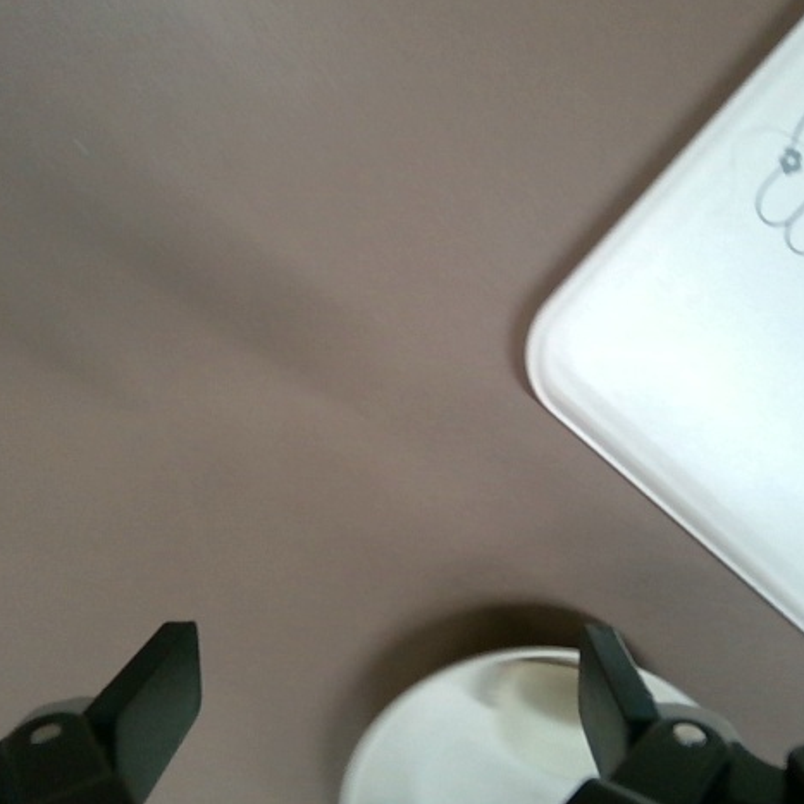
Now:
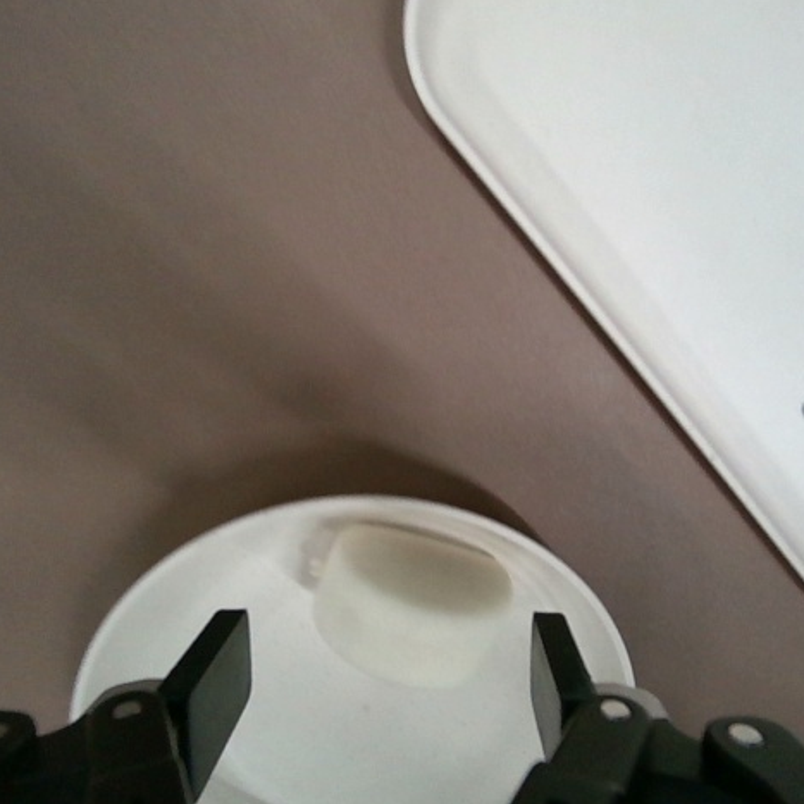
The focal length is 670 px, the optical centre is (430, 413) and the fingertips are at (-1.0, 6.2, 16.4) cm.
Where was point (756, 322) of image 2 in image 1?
[776, 492]
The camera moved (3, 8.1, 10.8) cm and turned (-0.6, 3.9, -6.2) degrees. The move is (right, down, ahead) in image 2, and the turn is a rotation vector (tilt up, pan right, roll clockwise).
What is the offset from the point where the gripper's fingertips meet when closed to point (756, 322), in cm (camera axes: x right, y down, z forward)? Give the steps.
Match in image 1: (776, 492)
Lens distortion: small
With the camera's turn undone = (776, 492) rotated by (0.6, -3.9, 6.2) degrees = (710, 516)
Parallax in y = 516 - 322 = 194 px
Pixels from centre = 516 - 413 = 103 px
Depth = (focal length × move down - pixels from centre × move ahead) / parallax = (670 × 8.1 - 103 × 10.8) / 194 = (5427 - 1112.4) / 194 = 4314.6 / 194 = 22.2 cm
Right of the camera = (x - centre x) × depth / focal length = (756 - 430) × 22.2 / 670 = 10.8 cm
Down from the camera = (y - centre y) × depth / focal length = (322 - 413) × 22.2 / 670 = -3.0 cm
From the fingertips = (right, down, depth) - fingertips = (10.8, -3.0, 22.2) - (-1.0, 6.2, 16.4) = (11.8, -9.2, 5.8) cm
Between the fingers? no
